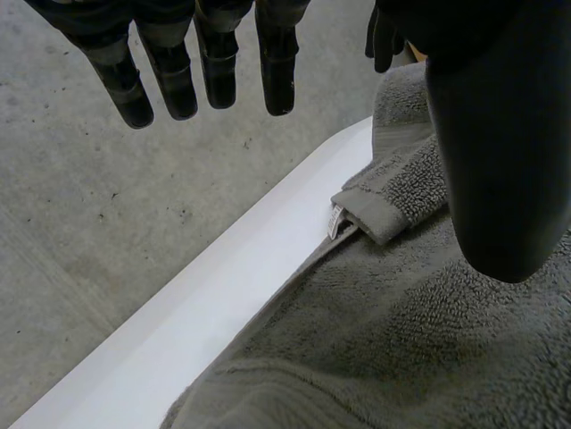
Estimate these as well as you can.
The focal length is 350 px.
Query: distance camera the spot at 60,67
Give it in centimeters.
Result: Roughly 54.8 cm from the viewpoint.
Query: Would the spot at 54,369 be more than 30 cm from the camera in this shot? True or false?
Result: True
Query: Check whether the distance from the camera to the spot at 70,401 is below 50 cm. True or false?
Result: True
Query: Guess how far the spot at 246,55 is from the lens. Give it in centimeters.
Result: Around 77.7 cm.
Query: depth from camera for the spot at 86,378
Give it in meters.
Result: It's 0.415 m away.
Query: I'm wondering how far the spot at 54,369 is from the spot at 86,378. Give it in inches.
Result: I get 4.3 in.
